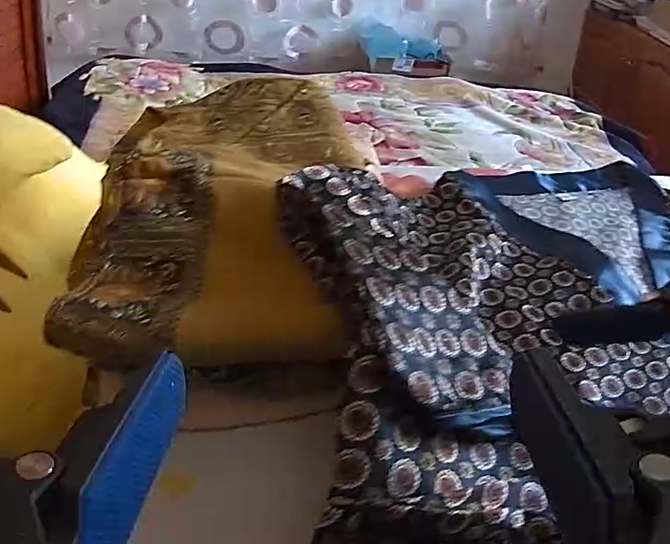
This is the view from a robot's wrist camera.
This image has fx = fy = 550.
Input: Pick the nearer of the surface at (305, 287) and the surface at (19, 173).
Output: the surface at (305, 287)
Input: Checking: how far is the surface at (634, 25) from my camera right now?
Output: 178.0 cm
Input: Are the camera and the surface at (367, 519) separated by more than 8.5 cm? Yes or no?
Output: yes
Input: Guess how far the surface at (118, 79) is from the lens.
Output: 119.1 cm
